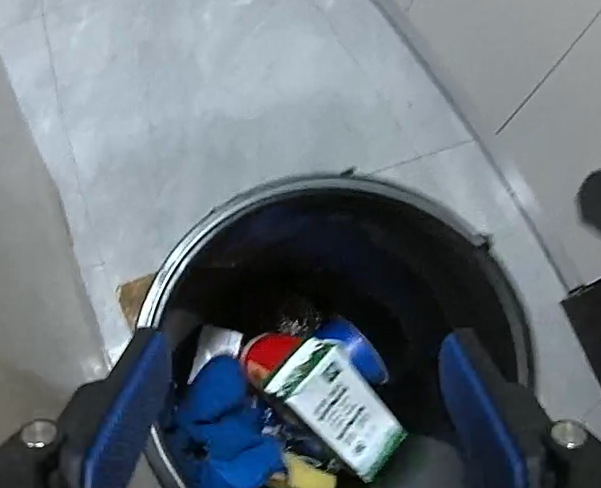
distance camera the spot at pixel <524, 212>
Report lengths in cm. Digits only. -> 117.4
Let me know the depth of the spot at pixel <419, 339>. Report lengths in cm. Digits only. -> 38.7
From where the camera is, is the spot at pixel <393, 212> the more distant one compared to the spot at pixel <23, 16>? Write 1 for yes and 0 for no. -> 0
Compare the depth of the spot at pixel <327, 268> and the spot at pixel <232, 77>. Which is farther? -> spot at pixel <232, 77>
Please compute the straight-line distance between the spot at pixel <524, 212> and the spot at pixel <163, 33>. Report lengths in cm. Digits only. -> 105.7
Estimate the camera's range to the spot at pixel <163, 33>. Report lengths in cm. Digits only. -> 116.7
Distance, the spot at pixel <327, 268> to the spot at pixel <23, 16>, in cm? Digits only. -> 125.8
